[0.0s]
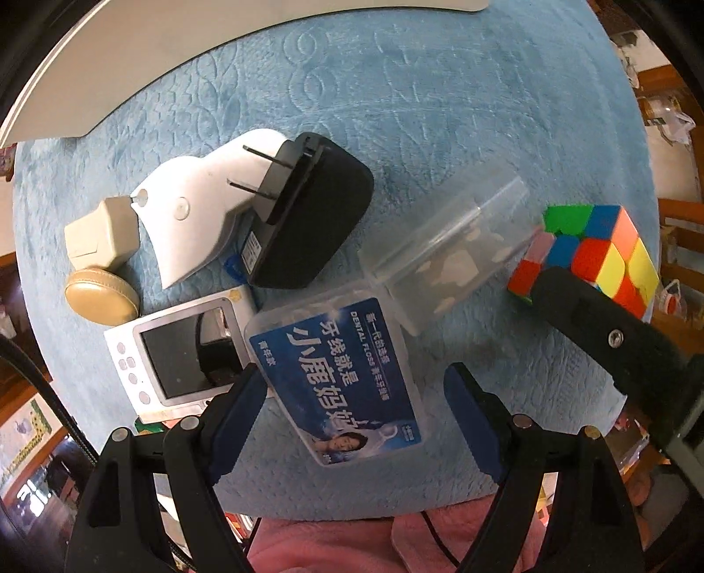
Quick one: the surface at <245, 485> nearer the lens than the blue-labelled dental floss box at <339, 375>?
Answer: No
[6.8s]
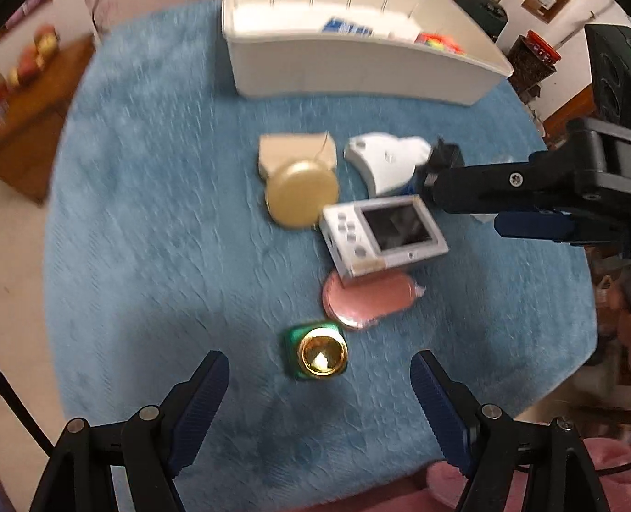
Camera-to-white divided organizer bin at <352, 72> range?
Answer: 199 millimeters
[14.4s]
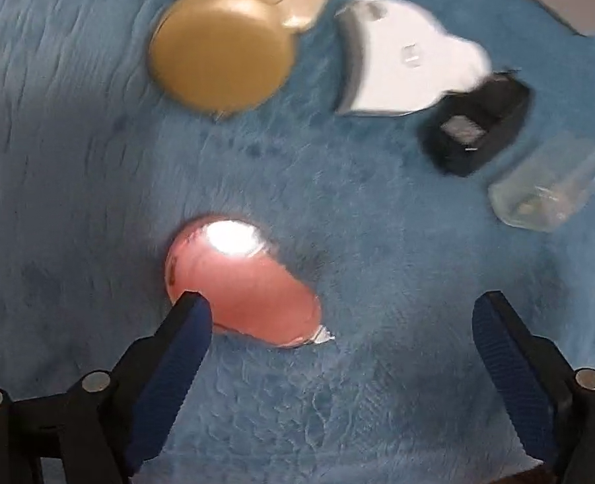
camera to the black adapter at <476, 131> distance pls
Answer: 167 millimeters
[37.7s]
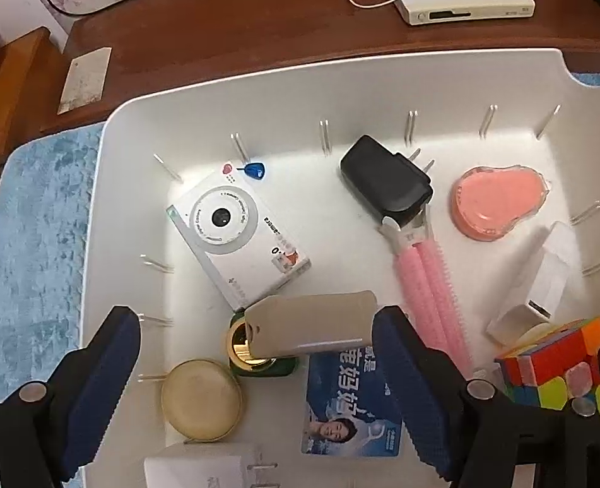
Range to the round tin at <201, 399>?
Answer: 208 millimeters
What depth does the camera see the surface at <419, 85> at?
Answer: 206 millimeters
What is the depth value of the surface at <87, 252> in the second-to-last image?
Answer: 139 millimeters
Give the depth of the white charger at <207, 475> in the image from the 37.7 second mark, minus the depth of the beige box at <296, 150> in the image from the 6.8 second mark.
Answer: -31 millimeters
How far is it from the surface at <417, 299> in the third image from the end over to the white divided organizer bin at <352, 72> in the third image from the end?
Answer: 194 millimeters
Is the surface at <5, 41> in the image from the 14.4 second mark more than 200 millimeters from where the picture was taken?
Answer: No
